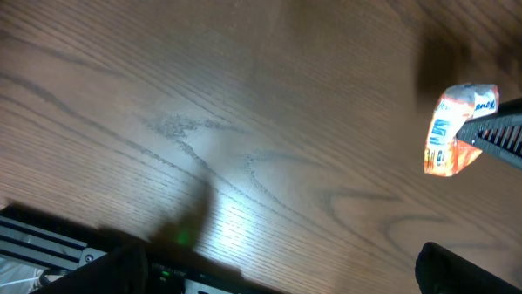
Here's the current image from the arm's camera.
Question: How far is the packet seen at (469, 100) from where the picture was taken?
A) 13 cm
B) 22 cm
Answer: B

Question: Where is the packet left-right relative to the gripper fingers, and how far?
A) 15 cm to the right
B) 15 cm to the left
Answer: A

